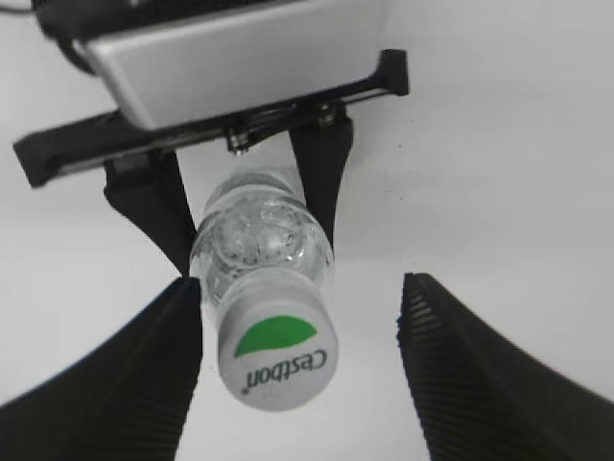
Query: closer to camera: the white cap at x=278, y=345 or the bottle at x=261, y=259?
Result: The white cap.
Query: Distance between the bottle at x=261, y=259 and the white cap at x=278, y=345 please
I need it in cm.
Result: About 4.5 cm.
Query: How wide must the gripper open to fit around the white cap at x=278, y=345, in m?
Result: About 0.030 m.
